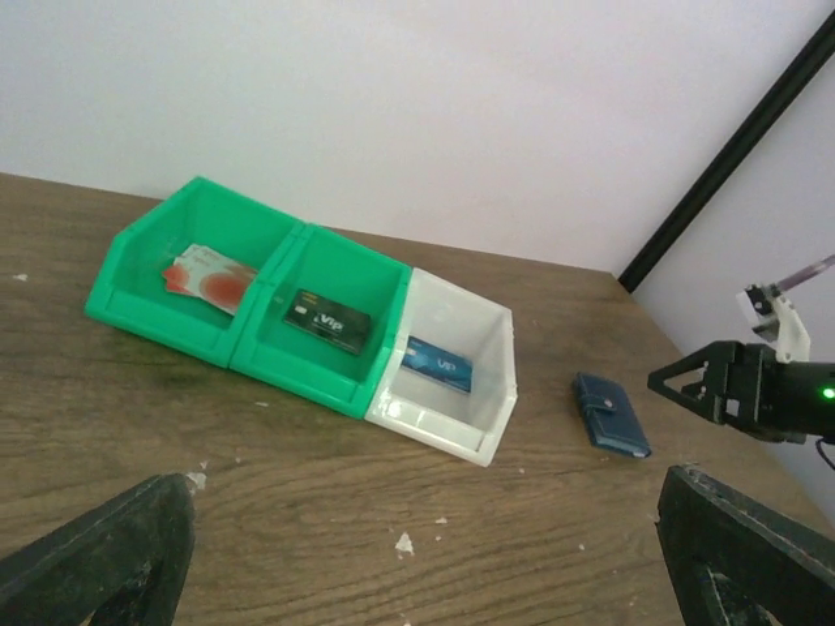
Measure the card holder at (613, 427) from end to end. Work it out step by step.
Physical size ~ 10.6 cm
Endpoints: (590, 375), (624, 454)
Size in the image = sqrt((624 - 590)**2 + (454 - 375)**2) = 86 px
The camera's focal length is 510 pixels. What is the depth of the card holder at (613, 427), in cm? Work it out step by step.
Distance = focal length * physical size / size in the image = 510 * 10.6 / 86 = 62.9 cm
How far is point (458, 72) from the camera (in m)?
0.619
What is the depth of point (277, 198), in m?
0.661
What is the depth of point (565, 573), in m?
0.438
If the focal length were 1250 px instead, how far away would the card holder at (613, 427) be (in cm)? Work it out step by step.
Distance = focal length * physical size / size in the image = 1250 * 10.6 / 86 = 154.1 cm
